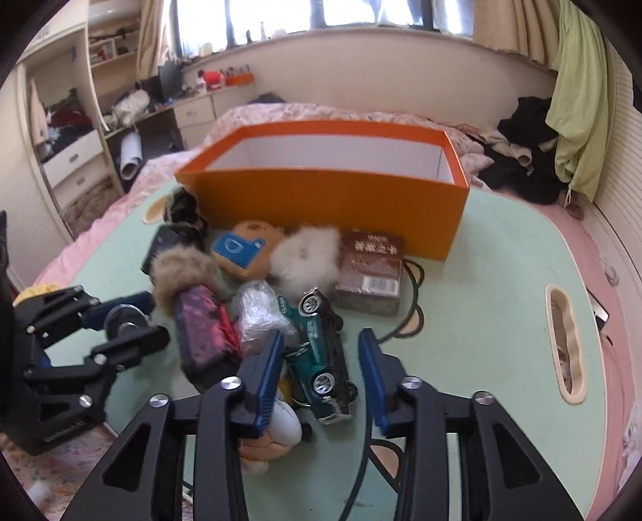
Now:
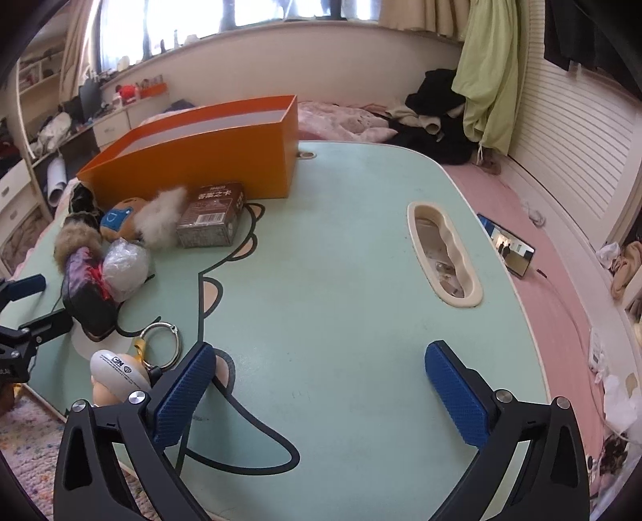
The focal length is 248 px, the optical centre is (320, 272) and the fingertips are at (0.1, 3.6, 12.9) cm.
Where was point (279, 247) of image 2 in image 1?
[447, 330]
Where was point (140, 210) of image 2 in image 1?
[276, 247]
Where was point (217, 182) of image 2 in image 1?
[374, 228]
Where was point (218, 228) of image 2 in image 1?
[392, 301]
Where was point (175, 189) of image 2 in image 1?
[324, 229]
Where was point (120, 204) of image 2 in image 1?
[242, 228]
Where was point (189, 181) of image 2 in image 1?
[336, 217]
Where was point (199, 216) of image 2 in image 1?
[365, 278]
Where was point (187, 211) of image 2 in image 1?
[345, 265]
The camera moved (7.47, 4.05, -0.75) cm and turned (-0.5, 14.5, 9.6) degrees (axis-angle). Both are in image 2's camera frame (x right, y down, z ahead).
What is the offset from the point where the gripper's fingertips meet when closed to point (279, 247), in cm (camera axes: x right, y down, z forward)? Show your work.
Match in image 1: (447, 330)
Lens distortion: too large to triangulate
Depth by eye: about 16.4 cm
Right of the camera = (x - centre x) * depth / focal length = (279 - 320) * 16.4 / 248 = -2.7 cm
Down from the camera = (y - centre y) * depth / focal length = (247 - 272) * 16.4 / 248 = -1.7 cm
Offset = (right, down, depth) - fingertips = (-2.7, -1.7, 16.4) - (0.1, 3.6, 12.9) = (-2.8, -5.3, 3.5) cm
Would the fingertips close on that exact spot? no
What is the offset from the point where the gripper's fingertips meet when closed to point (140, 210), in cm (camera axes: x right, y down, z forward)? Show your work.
Match in image 1: (276, 247)
Lens distortion: too large to triangulate
Depth by eye: about 15.9 cm
Right of the camera: about -14.8 cm
Down from the camera: about -5.1 cm
Offset = (right, down, depth) - fingertips = (-14.8, -5.1, 15.9) - (0.1, 3.6, 12.9) = (-14.9, -8.7, 3.0) cm
Would the fingertips close on that exact spot? no
